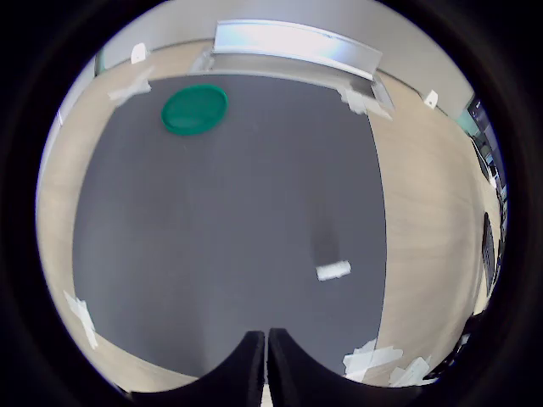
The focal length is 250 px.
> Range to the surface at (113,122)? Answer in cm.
Approximately 24.1cm.
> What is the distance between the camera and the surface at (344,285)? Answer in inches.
It's about 8.7in away.
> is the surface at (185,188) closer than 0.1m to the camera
nope
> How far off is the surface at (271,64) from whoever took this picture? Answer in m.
Around 0.323m.
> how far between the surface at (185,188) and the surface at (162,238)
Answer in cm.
Straight line: 5.6cm.
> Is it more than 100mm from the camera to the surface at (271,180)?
yep
